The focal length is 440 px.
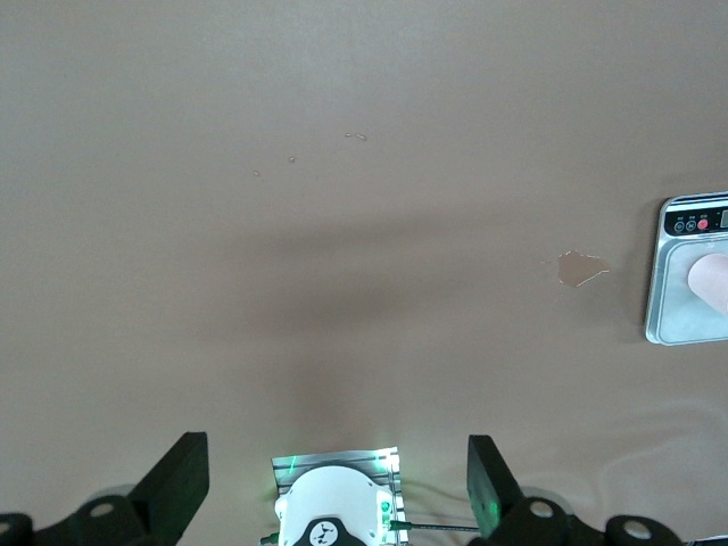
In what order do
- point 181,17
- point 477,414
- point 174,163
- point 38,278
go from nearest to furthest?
point 181,17
point 174,163
point 38,278
point 477,414

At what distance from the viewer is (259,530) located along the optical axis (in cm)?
73.1

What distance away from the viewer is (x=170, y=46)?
18.75 inches

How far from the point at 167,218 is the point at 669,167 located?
622mm

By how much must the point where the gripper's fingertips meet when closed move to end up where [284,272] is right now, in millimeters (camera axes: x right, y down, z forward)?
(-97, -69, 408)

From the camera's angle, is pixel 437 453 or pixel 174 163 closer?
pixel 174 163

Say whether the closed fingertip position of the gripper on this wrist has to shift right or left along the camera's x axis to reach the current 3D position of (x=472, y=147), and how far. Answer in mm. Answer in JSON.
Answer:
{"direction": "right", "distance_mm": 135}

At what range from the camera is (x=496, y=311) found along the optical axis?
0.600 metres

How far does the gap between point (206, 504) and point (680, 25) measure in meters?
0.913

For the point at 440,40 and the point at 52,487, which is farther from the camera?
the point at 52,487

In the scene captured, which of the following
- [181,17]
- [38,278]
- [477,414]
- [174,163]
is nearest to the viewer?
[181,17]

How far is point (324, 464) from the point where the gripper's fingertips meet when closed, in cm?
57.2

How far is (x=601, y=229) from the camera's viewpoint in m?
0.562

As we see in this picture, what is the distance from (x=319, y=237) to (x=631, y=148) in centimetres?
39.6

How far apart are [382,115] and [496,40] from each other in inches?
5.81

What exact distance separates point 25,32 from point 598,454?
93.7cm

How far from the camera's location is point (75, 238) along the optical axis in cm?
54.8

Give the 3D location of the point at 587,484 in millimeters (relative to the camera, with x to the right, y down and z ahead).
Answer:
(359, 337, 714)

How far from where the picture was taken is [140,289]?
0.574 metres

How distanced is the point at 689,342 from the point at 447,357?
0.328 metres

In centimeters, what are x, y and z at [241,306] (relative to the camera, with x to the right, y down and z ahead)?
(-16.8, 3.8, 58.7)

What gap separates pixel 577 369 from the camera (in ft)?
2.086

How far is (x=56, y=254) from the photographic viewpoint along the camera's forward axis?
1.818 ft

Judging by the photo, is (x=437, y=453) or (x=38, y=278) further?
(x=437, y=453)

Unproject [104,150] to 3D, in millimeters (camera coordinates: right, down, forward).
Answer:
(-309, -149, 512)

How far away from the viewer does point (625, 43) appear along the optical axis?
1.600 ft

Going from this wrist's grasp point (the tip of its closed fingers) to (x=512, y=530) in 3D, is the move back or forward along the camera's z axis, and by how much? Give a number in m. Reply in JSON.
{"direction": "back", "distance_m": 0.067}
